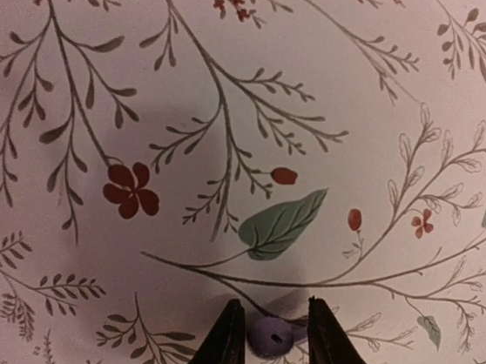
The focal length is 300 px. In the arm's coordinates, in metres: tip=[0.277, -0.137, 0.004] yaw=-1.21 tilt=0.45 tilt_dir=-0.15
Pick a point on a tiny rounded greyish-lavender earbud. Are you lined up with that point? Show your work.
Tiny rounded greyish-lavender earbud: at (272, 338)
Spot straight below the gripper: (274, 305)
Offset right in the picture ≈ -0.002 m
Offset up in the picture ≈ -0.010 m
Picture right, in the arm's axes = (cos(yaw), sin(yaw)) = (cos(-1.21), sin(-1.21)) = (0.353, -0.936)
Picture up, in the arm's axes = (-sin(yaw), cos(yaw)) = (0.936, 0.353)
Move = offset right · picture right + offset up · picture up = -0.002 · (0.353, -0.936) + (-0.010) · (0.936, 0.353) = (-0.010, -0.002) m
Target = tip + move = (0.277, -0.137) + (-0.010, -0.002) = (0.267, -0.139) m
Length of the move = √((-0.010)² + (-0.002)²) = 0.010 m
Lined up (within 0.02 m)? 0.010 < 0.02, so yes
